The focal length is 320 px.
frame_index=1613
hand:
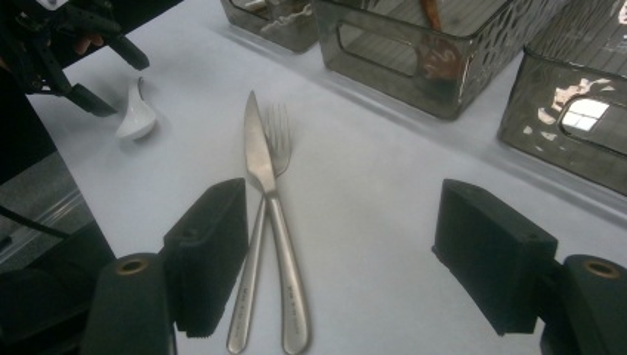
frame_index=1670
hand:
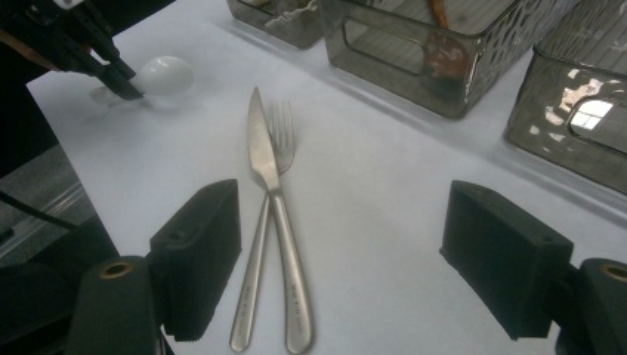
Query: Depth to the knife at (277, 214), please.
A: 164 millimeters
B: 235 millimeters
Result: B
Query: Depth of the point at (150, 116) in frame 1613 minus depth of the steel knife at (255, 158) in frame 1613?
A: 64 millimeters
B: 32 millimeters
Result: A
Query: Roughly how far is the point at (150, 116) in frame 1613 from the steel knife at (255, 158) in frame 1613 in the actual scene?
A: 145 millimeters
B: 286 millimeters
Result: A
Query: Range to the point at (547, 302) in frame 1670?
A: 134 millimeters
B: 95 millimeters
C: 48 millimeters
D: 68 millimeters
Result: D
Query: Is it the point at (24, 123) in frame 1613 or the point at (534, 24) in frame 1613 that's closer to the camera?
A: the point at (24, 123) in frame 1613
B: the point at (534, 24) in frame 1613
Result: B
